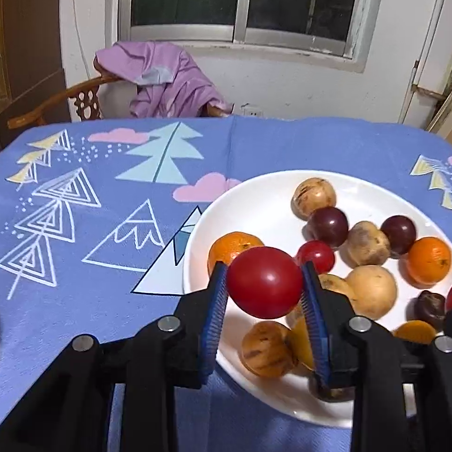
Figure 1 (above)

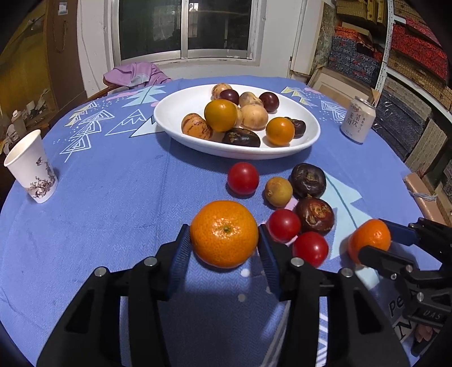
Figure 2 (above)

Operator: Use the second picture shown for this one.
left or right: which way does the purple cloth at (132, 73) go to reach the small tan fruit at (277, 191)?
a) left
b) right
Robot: b) right
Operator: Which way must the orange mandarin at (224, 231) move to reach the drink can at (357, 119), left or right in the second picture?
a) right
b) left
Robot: a) right
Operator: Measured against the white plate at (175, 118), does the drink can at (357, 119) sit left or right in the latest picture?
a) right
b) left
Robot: a) right
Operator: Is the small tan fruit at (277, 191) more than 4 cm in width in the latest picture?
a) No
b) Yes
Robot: a) No
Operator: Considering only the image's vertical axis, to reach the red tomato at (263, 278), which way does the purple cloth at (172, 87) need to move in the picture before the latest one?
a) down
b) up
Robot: a) down
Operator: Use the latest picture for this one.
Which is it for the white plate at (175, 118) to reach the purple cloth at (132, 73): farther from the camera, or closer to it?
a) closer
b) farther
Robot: b) farther
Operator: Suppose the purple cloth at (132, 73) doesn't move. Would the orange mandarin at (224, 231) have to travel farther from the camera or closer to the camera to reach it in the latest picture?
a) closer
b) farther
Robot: b) farther
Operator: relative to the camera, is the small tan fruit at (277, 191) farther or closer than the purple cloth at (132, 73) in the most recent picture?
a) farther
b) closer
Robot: b) closer
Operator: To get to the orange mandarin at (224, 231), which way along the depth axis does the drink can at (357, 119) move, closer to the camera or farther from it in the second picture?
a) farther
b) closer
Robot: b) closer
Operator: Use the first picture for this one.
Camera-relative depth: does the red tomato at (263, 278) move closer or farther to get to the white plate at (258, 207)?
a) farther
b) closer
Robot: a) farther
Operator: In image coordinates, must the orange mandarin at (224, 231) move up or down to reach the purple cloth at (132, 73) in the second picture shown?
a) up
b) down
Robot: a) up
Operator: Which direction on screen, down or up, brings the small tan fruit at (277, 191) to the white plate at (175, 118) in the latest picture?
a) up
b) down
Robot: a) up
